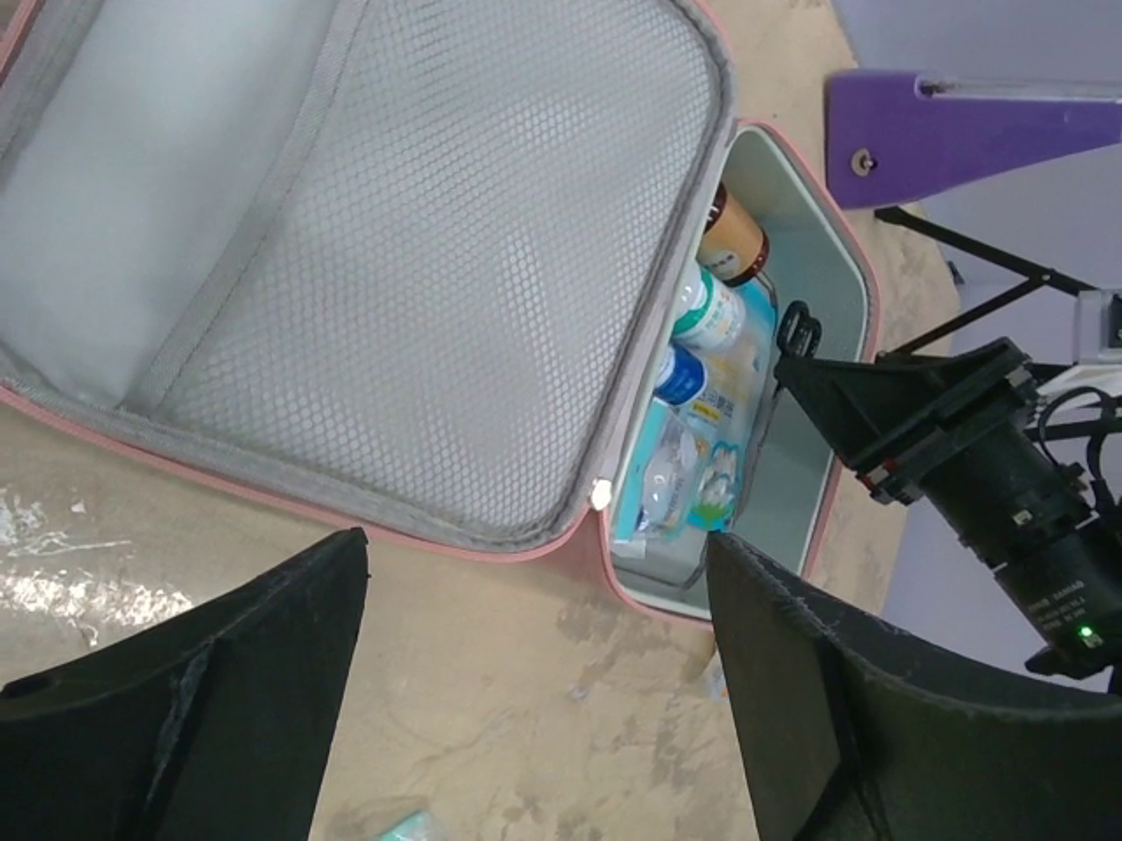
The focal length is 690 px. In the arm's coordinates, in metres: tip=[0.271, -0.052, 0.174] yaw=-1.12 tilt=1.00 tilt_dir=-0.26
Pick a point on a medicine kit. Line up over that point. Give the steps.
Medicine kit: at (347, 263)
Spot straight below the gripper: (296, 461)
Gap right in the image ≈ 0.019 m
Gap up in the image ≈ 0.065 m
Image right, in the arm's axes = (cos(yaw), sin(yaw)) = (cos(-1.12), sin(-1.12)) = (0.436, -0.900)
Image up, in the arm's axes = (-sin(yaw), cos(yaw)) = (0.900, 0.436)
Move = gap right * image right + gap up * image up = 0.019 * (0.436, -0.900) + 0.065 * (0.900, 0.436) = (0.067, 0.011) m
New position = tip + move = (0.271, -0.052) + (0.067, 0.011) = (0.338, -0.041) m
Distance to move = sqrt(0.067^2 + 0.011^2) = 0.068 m
Already lined up (within 0.02 m)? 0.068 >= 0.02, so no
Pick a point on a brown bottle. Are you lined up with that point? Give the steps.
Brown bottle: at (733, 249)
Spot straight below the gripper: (296, 461)
Gap right in the image ≈ 0.266 m
Gap up in the image ≈ 0.089 m
Image right, in the arm's axes = (cos(yaw), sin(yaw)) = (cos(-1.12), sin(-1.12)) = (0.436, -0.900)
Image up, in the arm's axes = (-sin(yaw), cos(yaw)) = (0.900, 0.436)
Move = gap right * image right + gap up * image up = 0.266 * (0.436, -0.900) + 0.089 * (0.900, 0.436) = (0.196, -0.201) m
New position = tip + move = (0.271, -0.052) + (0.196, -0.201) = (0.467, -0.253) m
Distance to move = sqrt(0.196^2 + (-0.201)^2) = 0.281 m
Lined up (within 0.02 m)? 0.281 >= 0.02, so no
